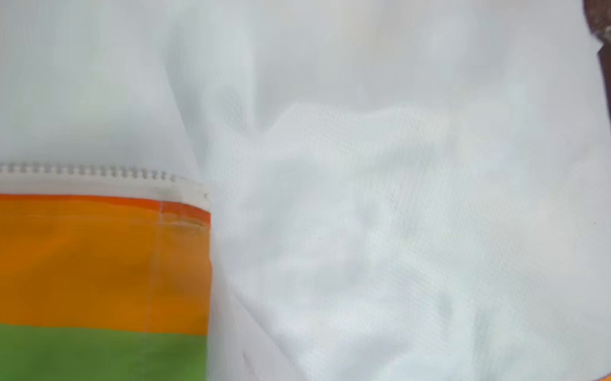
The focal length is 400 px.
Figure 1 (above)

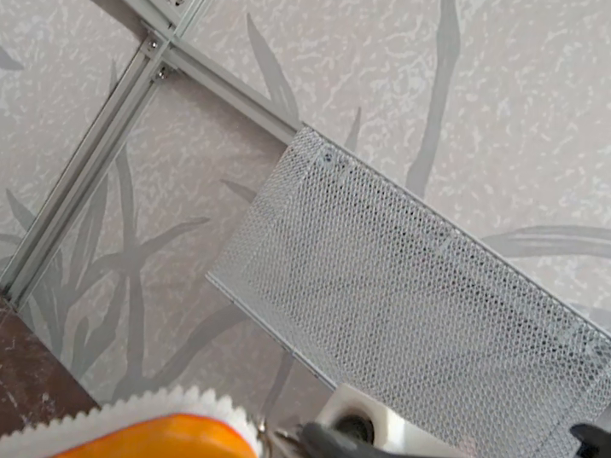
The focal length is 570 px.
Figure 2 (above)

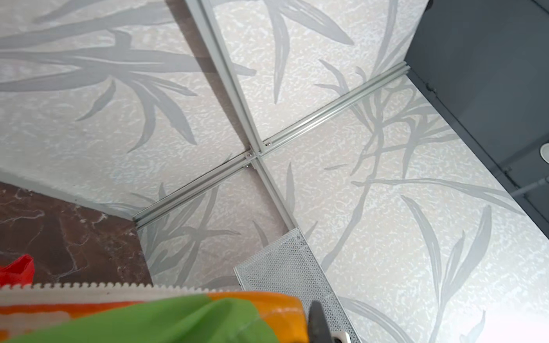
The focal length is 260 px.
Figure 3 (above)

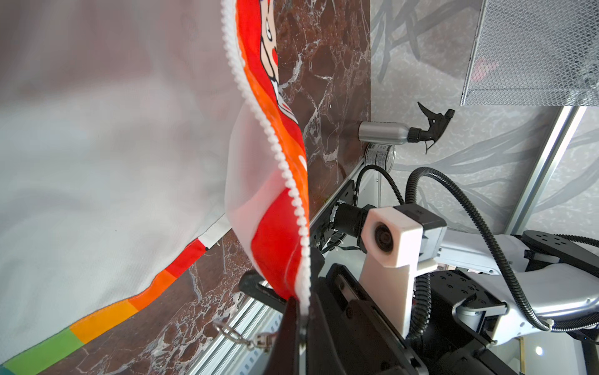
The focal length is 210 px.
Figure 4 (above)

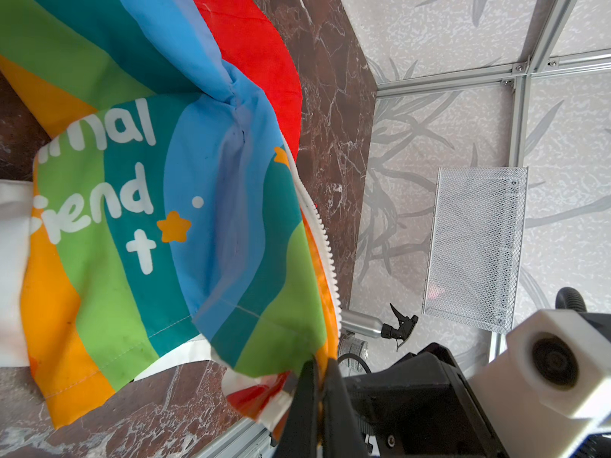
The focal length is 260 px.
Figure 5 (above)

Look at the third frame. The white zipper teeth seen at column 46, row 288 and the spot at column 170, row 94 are 47cm apart.
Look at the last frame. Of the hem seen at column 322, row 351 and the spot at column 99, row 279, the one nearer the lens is the hem seen at column 322, row 351.
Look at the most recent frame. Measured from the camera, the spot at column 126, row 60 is 18cm away.
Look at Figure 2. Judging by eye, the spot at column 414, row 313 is 61cm from the camera.
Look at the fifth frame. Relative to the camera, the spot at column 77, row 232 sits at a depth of 17cm.
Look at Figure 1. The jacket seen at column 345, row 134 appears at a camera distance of 16cm.
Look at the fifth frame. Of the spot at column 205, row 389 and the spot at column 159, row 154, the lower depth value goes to the spot at column 159, row 154.
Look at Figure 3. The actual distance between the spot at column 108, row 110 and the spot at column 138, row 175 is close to 22cm.
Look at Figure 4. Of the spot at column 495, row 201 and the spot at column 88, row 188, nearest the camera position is the spot at column 88, row 188.
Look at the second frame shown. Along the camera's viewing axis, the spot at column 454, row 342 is 59cm out.
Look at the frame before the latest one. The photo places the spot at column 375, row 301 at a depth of 16cm.
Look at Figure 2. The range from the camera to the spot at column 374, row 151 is 67cm.
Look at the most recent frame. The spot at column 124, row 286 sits 19cm from the camera.
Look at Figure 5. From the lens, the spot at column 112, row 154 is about 18cm away.
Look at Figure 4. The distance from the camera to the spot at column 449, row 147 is 58cm.
